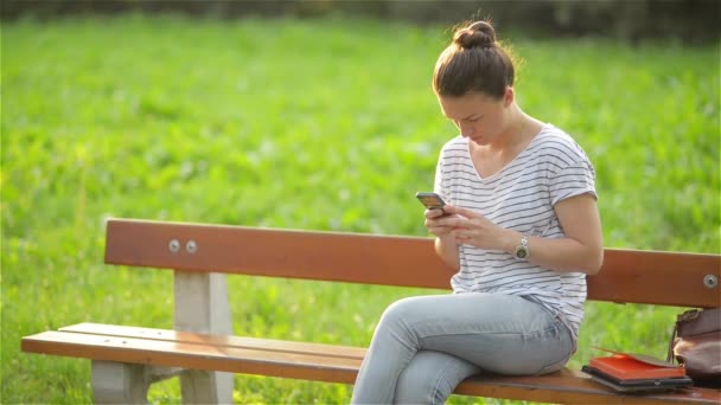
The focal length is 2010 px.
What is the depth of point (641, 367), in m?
6.129
